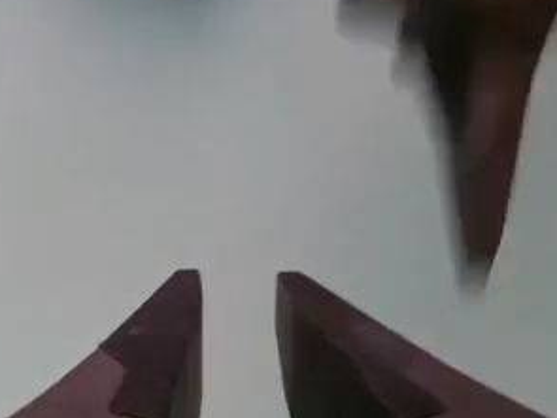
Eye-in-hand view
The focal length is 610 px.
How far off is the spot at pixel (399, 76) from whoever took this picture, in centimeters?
34.7
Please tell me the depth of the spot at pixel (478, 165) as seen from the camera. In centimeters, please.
18.1
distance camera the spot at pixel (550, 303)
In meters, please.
0.303
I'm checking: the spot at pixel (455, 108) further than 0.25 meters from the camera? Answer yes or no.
no
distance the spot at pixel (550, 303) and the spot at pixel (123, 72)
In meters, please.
0.253
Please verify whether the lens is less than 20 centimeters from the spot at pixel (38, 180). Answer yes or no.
no
